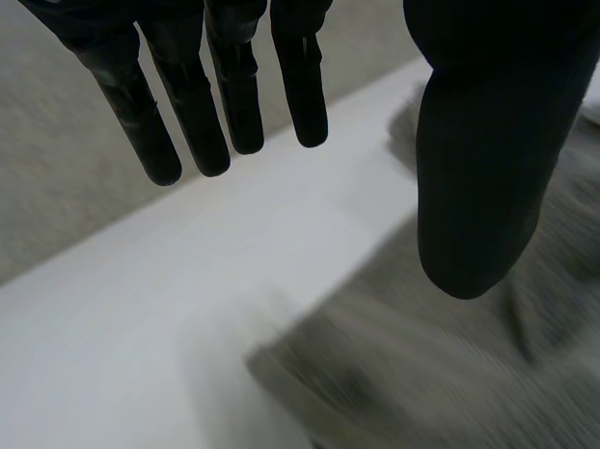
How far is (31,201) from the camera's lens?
63.3 cm

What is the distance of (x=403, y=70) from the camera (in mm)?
875

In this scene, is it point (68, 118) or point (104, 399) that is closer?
point (104, 399)

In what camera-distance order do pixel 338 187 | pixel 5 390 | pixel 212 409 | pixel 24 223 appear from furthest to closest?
pixel 24 223 > pixel 338 187 > pixel 5 390 > pixel 212 409

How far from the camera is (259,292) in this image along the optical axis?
1.291 feet

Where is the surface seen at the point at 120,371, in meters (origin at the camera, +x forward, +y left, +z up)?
(0.359, 0.172, -0.141)

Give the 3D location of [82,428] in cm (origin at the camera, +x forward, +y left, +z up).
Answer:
(31.5, 18.4, -17.2)

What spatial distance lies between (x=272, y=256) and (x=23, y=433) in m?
0.278

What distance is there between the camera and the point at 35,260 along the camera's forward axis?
2.160 ft

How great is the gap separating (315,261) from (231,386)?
0.152m

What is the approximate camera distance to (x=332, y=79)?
0.848 meters

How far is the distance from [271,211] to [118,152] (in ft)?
1.140

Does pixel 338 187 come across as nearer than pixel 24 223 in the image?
Yes

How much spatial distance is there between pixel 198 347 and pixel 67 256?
41.9 cm

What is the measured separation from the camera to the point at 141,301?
0.443 meters

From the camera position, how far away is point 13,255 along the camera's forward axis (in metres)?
0.641

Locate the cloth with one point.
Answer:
(452,379)

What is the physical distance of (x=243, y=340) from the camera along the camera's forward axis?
351 mm
